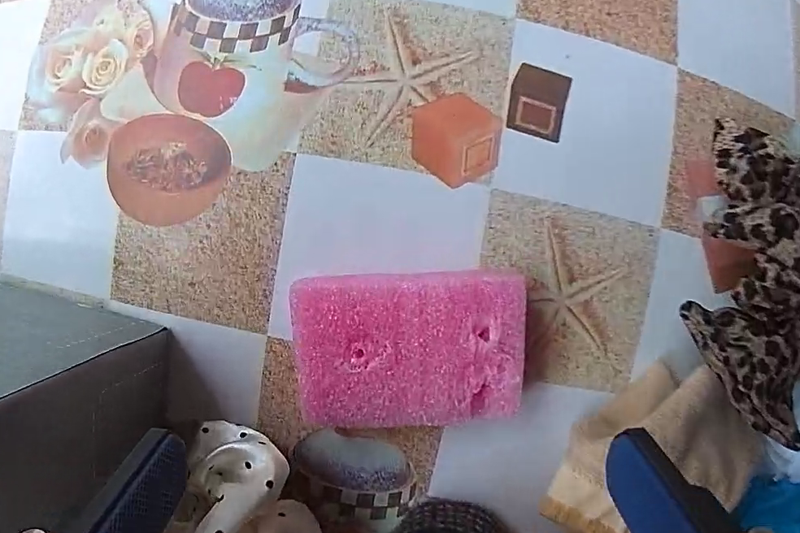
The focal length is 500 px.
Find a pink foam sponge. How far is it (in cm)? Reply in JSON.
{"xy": [423, 347], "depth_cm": 14.5}
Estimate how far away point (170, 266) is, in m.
0.16
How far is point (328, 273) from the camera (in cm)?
16.2
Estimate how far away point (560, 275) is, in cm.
16.3
